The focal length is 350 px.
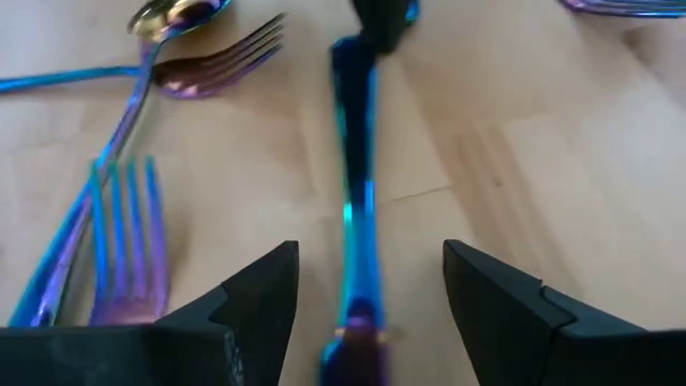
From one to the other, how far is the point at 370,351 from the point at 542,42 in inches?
5.71

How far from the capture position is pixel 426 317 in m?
0.10

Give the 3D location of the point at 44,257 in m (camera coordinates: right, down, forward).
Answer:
(-0.105, 0.022, 0.120)

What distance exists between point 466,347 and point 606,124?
10.0cm

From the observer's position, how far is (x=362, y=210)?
0.12 m

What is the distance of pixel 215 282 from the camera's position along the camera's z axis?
0.11 meters

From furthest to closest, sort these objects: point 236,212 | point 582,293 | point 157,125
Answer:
point 157,125
point 236,212
point 582,293

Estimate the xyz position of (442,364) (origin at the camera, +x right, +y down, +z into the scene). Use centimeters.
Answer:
(2.7, 4.8, 9.8)

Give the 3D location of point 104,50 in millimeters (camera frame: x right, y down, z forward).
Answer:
(-120, -72, 171)

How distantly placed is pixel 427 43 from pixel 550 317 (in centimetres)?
13.0

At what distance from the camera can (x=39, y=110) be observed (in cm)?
15.7

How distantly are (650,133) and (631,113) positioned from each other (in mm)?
10

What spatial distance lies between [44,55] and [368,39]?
16.3cm

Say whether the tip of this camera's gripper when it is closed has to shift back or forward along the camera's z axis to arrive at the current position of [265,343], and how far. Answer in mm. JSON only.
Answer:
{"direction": "back", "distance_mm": 37}

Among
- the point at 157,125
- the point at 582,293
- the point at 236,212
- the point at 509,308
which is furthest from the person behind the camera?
the point at 157,125

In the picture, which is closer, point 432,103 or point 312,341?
point 312,341

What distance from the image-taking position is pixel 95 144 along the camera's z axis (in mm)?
145

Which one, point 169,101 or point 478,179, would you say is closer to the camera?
point 478,179

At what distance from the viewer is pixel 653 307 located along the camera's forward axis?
0.10m

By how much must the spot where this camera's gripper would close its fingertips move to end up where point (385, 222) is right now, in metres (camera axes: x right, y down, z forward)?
(0.003, -0.010, 0.009)

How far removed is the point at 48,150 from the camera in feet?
0.48

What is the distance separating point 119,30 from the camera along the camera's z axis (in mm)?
177

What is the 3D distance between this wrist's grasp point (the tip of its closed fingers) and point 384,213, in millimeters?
17

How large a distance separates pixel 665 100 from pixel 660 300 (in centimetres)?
7.9

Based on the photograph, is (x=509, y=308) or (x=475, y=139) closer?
(x=509, y=308)

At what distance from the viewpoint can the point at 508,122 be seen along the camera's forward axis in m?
0.13

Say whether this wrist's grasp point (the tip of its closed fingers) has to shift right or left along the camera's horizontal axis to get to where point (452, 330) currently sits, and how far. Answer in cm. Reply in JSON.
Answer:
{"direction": "right", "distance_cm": 2.1}
